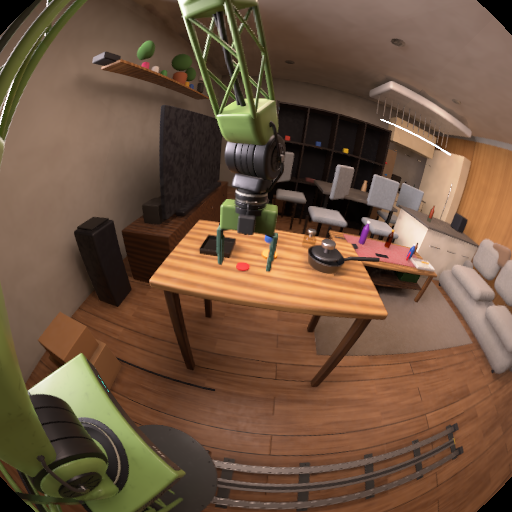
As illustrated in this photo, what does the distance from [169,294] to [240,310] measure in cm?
97.7

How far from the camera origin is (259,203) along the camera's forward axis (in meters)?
0.373

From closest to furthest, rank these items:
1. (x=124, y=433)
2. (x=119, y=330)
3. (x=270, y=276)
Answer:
(x=124, y=433), (x=270, y=276), (x=119, y=330)

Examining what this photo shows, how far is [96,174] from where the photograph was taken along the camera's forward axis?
4.430 feet

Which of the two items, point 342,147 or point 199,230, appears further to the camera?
point 342,147

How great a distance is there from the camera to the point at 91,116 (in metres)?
1.028

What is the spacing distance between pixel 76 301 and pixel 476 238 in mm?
6317

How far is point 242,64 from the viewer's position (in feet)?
0.554

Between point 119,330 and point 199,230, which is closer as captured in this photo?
point 199,230

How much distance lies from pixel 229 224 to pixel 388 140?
12.331 ft

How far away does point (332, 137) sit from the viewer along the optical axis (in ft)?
9.474

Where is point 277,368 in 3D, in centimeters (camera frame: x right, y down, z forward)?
(14.7, 76.8, 124.1)

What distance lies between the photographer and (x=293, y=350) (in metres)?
1.377

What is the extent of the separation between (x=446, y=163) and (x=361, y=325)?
5.092 m

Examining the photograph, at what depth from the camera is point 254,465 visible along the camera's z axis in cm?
67.0

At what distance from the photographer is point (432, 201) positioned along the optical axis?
351.3 centimetres

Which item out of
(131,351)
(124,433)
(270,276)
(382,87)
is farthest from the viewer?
(382,87)

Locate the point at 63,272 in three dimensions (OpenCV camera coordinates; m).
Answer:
(-1.591, 0.136, 1.145)

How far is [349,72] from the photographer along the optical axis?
2328 millimetres

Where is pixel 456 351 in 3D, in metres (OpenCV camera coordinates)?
(2.157, 1.027, 1.244)

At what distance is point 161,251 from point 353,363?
1770 mm

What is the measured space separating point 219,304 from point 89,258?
115.3cm
